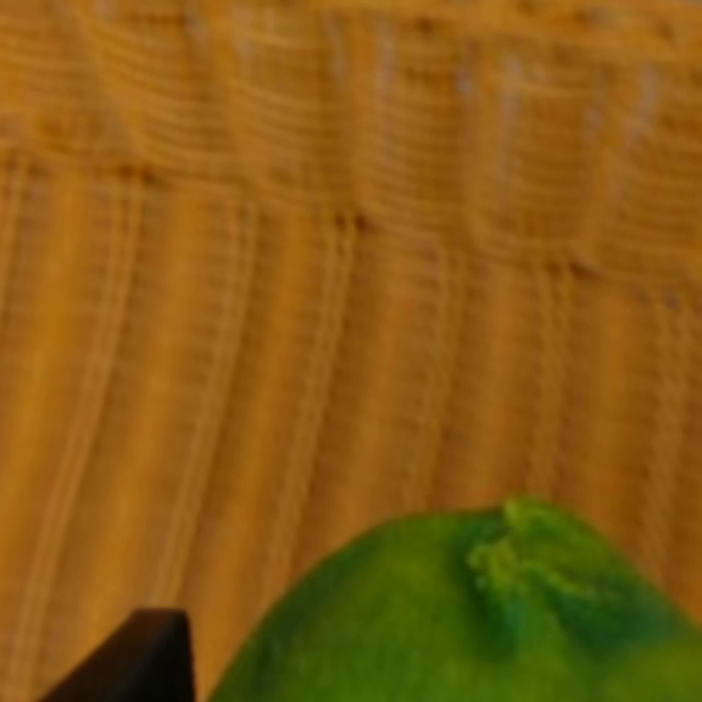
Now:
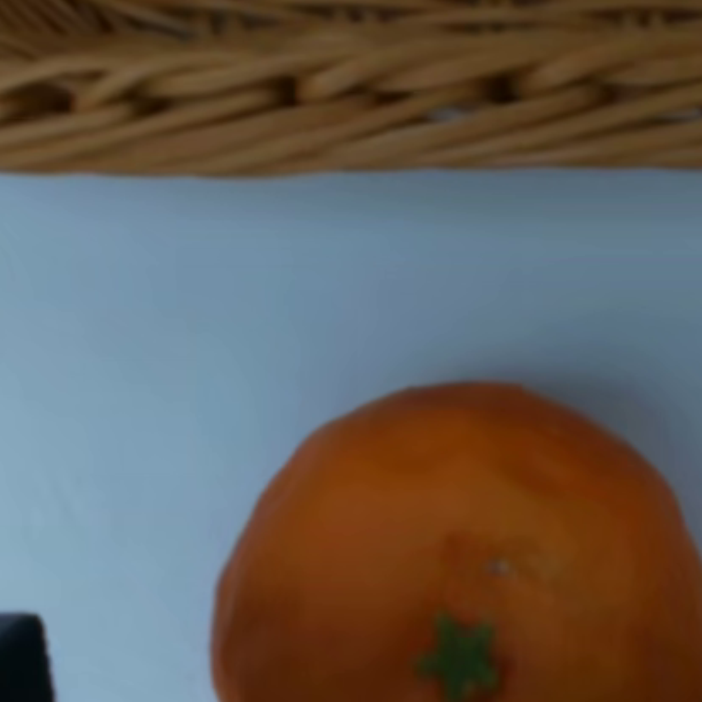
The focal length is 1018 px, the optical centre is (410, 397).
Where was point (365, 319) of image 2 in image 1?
out of view
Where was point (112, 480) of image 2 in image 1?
out of view
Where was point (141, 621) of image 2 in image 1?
out of view
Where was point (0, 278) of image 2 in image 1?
out of view
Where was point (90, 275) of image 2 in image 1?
out of view
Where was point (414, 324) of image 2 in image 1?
out of view
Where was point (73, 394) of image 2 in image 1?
out of view
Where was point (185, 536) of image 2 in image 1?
out of view
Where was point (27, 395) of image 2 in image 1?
out of view
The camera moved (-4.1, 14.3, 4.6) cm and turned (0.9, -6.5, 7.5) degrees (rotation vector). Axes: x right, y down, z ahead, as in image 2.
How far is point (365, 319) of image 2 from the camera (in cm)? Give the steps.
In image 1: out of view, so can't triangulate
Estimated depth ≈ 19.8 cm
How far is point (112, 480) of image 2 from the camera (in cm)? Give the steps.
In image 1: out of view, so can't triangulate
Estimated depth ≈ 19.8 cm
